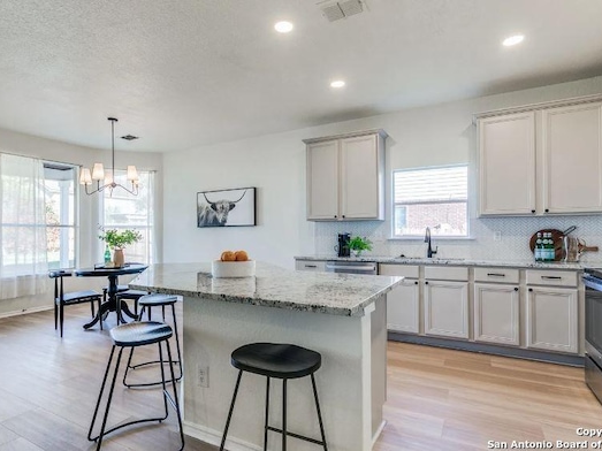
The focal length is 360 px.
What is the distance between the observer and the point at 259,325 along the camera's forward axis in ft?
6.67

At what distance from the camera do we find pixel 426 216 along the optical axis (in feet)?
14.6

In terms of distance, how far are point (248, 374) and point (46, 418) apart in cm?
149

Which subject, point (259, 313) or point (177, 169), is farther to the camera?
point (177, 169)

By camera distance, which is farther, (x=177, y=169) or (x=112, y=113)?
(x=177, y=169)

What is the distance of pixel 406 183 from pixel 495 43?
189 centimetres

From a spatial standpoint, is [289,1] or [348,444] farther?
[289,1]

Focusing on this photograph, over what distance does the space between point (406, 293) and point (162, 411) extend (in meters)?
2.63

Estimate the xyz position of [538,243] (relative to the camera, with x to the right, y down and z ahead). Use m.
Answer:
(2.41, 0.18, 3.76)

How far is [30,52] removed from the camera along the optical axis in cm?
293

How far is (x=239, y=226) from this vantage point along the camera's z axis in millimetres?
5841

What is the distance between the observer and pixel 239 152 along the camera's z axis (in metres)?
5.85

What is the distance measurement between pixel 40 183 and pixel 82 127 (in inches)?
49.9

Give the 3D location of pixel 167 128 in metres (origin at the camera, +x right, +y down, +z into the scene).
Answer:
(-1.92, -1.40, 5.18)

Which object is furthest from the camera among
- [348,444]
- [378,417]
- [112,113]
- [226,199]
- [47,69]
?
[226,199]

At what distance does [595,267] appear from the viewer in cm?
324

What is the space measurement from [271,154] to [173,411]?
3882mm

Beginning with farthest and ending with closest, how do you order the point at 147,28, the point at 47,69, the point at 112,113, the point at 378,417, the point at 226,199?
the point at 226,199
the point at 112,113
the point at 47,69
the point at 147,28
the point at 378,417

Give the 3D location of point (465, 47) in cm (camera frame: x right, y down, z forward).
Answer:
(134, -145, 300)

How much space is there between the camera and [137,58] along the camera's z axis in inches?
121

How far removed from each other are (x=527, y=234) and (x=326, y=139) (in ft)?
8.20

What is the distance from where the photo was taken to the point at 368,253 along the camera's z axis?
15.3 feet

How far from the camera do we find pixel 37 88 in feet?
12.0
